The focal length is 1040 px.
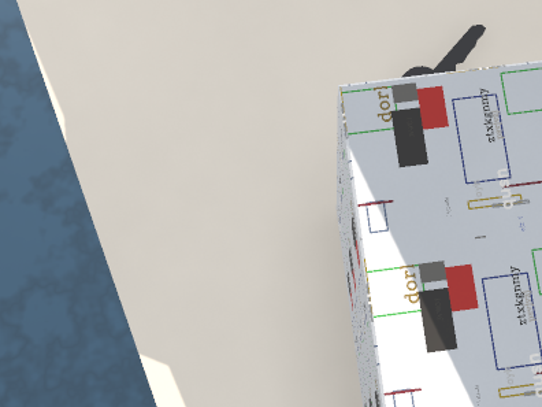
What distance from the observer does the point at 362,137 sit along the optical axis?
284mm

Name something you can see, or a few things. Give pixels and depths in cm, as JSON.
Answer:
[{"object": "box", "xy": [467, 258], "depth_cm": 27.5}]

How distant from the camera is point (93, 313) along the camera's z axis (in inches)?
28.57

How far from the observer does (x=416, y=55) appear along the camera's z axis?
45.8cm

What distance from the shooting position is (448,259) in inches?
10.84

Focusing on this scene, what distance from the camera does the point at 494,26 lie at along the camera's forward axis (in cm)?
45.9

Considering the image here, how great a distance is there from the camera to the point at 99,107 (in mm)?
461
